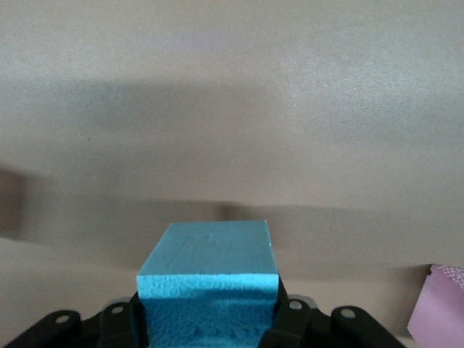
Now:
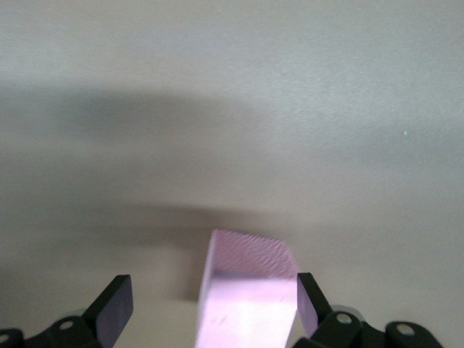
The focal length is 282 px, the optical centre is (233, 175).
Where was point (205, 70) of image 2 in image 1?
[449, 107]
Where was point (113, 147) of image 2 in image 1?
[340, 188]
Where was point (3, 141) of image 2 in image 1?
[232, 185]
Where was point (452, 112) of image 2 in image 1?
out of view
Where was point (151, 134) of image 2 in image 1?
[381, 174]
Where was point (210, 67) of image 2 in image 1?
[455, 103]
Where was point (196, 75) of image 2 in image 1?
[438, 113]
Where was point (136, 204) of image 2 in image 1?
[355, 243]
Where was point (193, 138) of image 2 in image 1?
[424, 177]
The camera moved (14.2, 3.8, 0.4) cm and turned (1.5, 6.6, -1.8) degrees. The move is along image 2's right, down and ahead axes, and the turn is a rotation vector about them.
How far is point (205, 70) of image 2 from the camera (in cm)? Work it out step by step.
In image 1: (449, 107)
Lens distortion: small
Without the rotation = (449, 107) rotated by (-1.5, -6.6, 1.8) degrees = (402, 125)
Shift in x = 402 - 205 = 197 px
Pixels from centre = 402 - 233 = 169 px
Depth = (focal length * move right - pixels from centre * move ahead) / shift = (282 * 14.2 - 169 * 0.4) / 197 = (4004.4 - 67.6) / 197 = 3936.8 / 197 = 20.0 cm
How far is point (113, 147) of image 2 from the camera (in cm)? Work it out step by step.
In image 1: (340, 188)
Lens distortion: small
Without the rotation = (340, 188) rotated by (-1.5, -6.6, 1.8) degrees = (304, 198)
Shift in x = 304 - 113 = 191 px
Pixels from centre = 304 - 233 = 71 px
Depth = (focal length * move right - pixels from centre * move ahead) / shift = (282 * 14.2 - 71 * 0.4) / 191 = (4004.4 - 28.4) / 191 = 3976 / 191 = 20.8 cm
